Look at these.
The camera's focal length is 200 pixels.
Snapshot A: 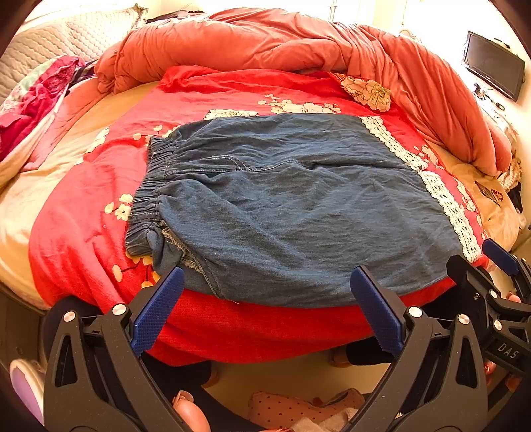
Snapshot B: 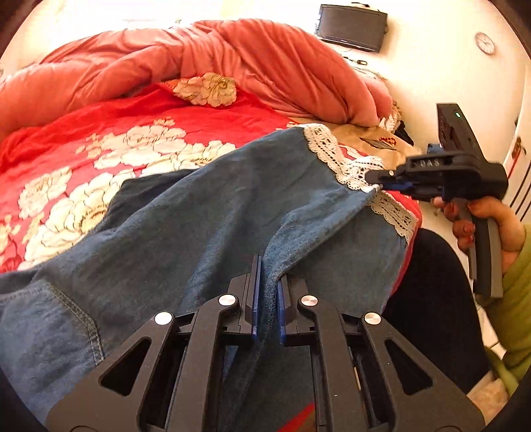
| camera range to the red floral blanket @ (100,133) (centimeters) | 29.5 |
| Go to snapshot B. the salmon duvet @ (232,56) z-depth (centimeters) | 48.9 |
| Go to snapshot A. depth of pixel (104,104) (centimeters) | 48.7 |
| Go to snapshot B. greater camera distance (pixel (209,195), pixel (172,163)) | pixel (172,163) |
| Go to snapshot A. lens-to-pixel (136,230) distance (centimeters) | 16.7 |
